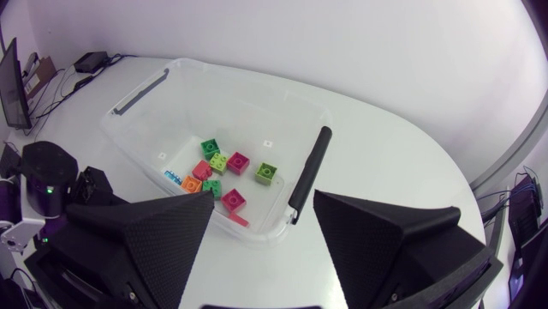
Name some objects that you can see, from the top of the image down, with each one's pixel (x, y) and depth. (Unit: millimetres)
- clear plastic storage box: [162, 125]; 343 mm
- green toy block: [210, 148]; 383 mm
- green toy block: [218, 162]; 357 mm
- red toy block: [238, 163]; 371 mm
- red toy block: [202, 171]; 333 mm
- green toy block: [265, 173]; 350 mm
- red toy block: [190, 184]; 326 mm
- green toy block: [214, 185]; 327 mm
- red toy block: [233, 201]; 318 mm

